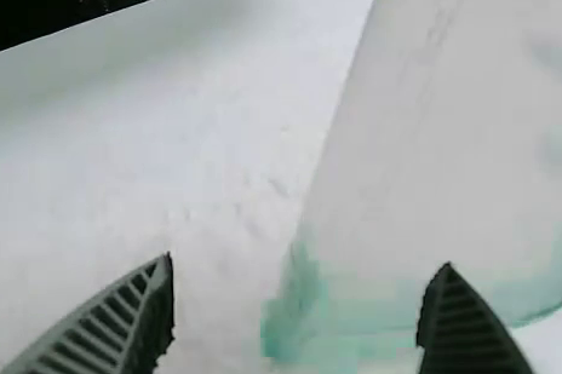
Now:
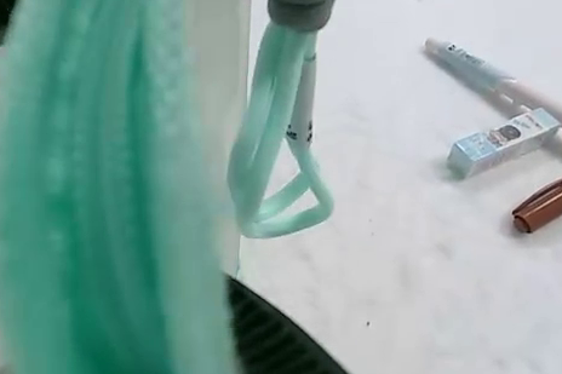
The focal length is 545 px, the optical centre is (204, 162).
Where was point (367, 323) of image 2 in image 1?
hidden
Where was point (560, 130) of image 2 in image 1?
out of view
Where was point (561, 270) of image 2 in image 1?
out of view
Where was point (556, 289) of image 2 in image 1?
out of view
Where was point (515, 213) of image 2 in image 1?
out of view
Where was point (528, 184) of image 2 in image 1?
out of view
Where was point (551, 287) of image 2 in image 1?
out of view
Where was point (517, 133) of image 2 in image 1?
out of view
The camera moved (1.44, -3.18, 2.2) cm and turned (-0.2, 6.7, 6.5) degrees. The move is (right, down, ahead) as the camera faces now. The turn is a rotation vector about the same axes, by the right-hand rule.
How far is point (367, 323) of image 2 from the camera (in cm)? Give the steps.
Same point in image 1: hidden, so can't triangulate
Estimated depth ≈ 25.6 cm
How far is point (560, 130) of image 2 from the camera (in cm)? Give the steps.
Same point in image 1: out of view, so can't triangulate
Estimated depth ≈ 31.4 cm
